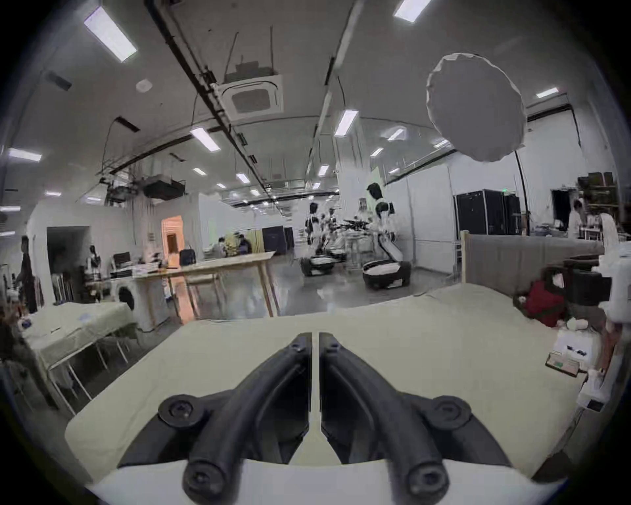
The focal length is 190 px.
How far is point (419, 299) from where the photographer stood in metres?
1.004

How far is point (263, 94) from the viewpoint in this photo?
2183 mm

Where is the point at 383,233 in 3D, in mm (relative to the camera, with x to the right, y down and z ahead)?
(909, -270, 2414)

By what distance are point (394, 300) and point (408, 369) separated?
619 millimetres

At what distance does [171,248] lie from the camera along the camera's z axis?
19.261 ft

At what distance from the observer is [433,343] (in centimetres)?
57.4

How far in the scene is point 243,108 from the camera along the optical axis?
2.391 metres

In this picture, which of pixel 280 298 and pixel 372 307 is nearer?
pixel 372 307

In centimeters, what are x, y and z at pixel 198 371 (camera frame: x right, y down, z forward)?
(-45.5, 46.3, 54.1)

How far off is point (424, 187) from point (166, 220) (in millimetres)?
8218

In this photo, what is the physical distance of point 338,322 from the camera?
90.6 cm

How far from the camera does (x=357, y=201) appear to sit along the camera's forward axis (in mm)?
5761

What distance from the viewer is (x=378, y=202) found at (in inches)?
96.11

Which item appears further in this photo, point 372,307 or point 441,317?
point 372,307

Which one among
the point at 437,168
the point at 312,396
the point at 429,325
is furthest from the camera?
the point at 437,168

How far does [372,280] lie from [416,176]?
201.1cm

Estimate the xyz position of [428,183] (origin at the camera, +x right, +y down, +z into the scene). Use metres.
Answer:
(1.859, -1.153, 2.601)

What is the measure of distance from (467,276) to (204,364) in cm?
163.5

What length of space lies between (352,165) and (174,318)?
20.282ft

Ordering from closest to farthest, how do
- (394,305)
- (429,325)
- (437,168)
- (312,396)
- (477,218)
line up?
1. (312,396)
2. (429,325)
3. (394,305)
4. (437,168)
5. (477,218)

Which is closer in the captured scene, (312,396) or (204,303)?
(312,396)

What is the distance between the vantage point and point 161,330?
1.695m

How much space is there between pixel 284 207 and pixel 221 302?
5.794 metres
